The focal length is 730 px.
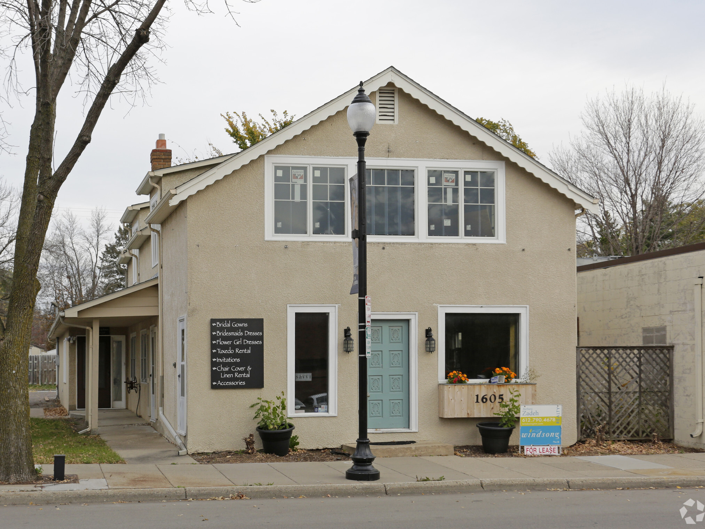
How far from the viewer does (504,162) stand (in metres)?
13.8

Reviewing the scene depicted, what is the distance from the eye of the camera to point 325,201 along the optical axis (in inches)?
520

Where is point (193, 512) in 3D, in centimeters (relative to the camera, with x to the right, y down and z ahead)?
(-183, 285, 840)

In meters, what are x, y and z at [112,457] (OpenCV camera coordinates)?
(-3.89, 3.13, 11.87)

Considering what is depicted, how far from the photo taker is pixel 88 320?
53.3ft

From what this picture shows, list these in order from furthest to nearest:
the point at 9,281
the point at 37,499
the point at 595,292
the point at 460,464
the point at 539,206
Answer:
the point at 9,281 > the point at 595,292 > the point at 539,206 > the point at 460,464 > the point at 37,499

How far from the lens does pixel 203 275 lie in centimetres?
1253

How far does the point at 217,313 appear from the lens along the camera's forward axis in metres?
12.6

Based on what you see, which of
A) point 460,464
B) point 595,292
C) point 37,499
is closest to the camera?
point 37,499

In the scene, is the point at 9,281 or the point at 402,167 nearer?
the point at 402,167

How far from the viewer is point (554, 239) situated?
13.9 m

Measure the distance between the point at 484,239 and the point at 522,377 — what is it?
2641 mm

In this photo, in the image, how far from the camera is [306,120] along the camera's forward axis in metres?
12.9

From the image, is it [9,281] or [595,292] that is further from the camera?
[9,281]

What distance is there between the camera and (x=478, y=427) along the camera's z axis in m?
13.1

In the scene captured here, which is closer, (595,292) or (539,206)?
(539,206)

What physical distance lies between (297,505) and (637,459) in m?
6.42

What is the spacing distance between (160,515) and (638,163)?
23.6 m

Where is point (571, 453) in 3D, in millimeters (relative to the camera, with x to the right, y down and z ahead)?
(3897, 3363, 13033)

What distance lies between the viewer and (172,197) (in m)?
12.7

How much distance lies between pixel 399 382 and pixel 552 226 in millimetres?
4149

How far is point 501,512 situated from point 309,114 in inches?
297

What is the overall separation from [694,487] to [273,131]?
23.4 m
